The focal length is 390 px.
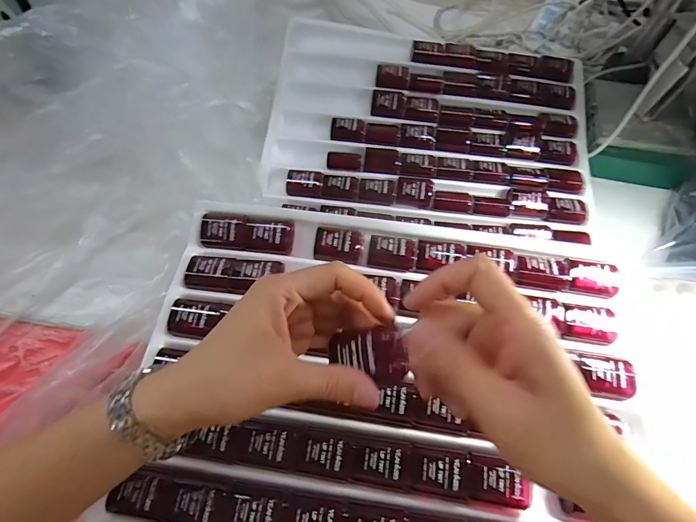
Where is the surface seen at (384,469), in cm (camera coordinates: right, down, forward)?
(2.5, 14.2, 26.6)

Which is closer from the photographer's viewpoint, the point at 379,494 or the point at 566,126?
the point at 379,494

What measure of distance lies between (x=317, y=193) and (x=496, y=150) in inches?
8.88

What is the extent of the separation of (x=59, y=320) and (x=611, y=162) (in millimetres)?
713

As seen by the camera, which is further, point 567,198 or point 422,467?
point 567,198

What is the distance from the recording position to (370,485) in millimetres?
263

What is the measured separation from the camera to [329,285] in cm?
21.1

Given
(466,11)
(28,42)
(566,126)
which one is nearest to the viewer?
(28,42)

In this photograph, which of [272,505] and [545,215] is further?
[545,215]

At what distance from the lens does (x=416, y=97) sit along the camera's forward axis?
49.0cm

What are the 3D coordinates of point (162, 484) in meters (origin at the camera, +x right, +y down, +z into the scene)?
(-0.126, 0.152, 0.265)

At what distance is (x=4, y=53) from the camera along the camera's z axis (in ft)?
1.175

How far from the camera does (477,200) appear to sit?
439 mm

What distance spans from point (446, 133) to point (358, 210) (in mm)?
152

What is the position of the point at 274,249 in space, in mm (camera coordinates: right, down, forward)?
(-66, -10, 347)

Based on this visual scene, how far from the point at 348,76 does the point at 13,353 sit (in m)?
0.505

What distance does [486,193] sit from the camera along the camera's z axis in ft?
1.461

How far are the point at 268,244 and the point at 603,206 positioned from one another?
1.353 feet

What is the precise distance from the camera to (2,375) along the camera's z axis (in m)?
0.410

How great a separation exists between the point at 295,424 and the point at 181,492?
85 millimetres

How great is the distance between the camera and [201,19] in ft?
1.345

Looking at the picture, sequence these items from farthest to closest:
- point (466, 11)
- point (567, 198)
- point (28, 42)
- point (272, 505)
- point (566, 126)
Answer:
1. point (466, 11)
2. point (566, 126)
3. point (567, 198)
4. point (28, 42)
5. point (272, 505)

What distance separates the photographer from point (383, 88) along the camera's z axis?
49.5cm
